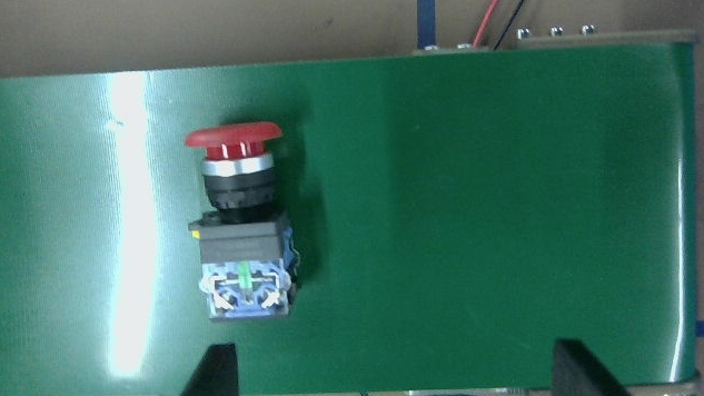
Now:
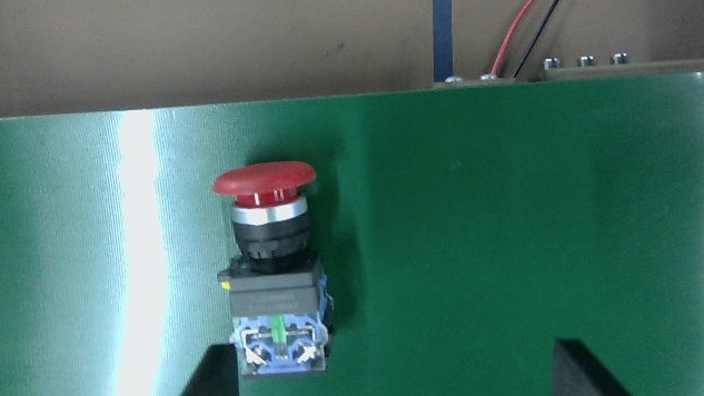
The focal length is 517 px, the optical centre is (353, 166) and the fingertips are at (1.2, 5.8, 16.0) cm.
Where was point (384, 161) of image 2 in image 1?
[353, 124]
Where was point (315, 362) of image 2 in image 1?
[278, 307]
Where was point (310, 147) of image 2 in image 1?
[279, 109]
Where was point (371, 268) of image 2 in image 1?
[337, 226]
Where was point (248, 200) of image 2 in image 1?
[216, 153]
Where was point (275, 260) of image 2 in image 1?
[242, 210]
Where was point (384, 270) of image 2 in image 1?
[349, 227]
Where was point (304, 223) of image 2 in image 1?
[269, 177]
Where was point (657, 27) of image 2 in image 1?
[631, 7]
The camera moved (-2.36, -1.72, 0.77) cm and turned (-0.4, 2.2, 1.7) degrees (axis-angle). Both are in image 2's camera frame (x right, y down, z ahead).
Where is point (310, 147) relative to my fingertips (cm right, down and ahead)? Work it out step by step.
Same point in image 1: (279, 109)
Lens distortion: small
With the camera's turn undone = (279, 109) rotated by (0.4, -2.2, -1.7) degrees = (257, 108)
Parallax in x = 257 - 310 = -53 px
Pixels from centre = 257 - 353 = -96 px
Depth = (focal length * move right - pixels from centre * move ahead) / parallax = (517 * (-2.36) - (-96) * 0.77) / (-53) = (-1220.12 - (-73.92)) / (-53) = -1146.2 / (-53) = 21.6 cm
Right of the camera = (x - centre x) * depth / focal length = (310 - 353) * 21.6 / 517 = -1.8 cm
Down from the camera = (y - centre y) * depth / focal length = (147 - 166) * 21.6 / 517 = -0.8 cm
From the fingertips = (right, down, depth) - fingertips = (-1.8, -0.8, 21.6) - (1.2, 5.8, 16.0) = (-3.0, -6.6, 5.6) cm
Between the fingers? no
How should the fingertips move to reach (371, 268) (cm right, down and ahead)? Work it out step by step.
Same point in image 1: (337, 226)
Lens distortion: small
With the camera's turn undone = (337, 226) rotated by (0.4, -2.2, -1.7) degrees = (319, 223)
Parallax in x = 319 - 371 = -52 px
Pixels from centre = 319 - 353 = -34 px
Depth = (focal length * move right - pixels from centre * move ahead) / parallax = (517 * (-2.36) - (-34) * 0.77) / (-52) = (-1220.12 - (-26.18)) / (-52) = -1193.94 / (-52) = 23.0 cm
Right of the camera = (x - centre x) * depth / focal length = (371 - 353) * 23.0 / 517 = 0.8 cm
Down from the camera = (y - centre y) * depth / focal length = (268 - 166) * 23.0 / 517 = 4.5 cm
From the fingertips = (right, down, depth) - fingertips = (0.8, 4.5, 23.0) - (1.2, 5.8, 16.0) = (-0.4, -1.3, 7.0) cm
Between the fingers? no
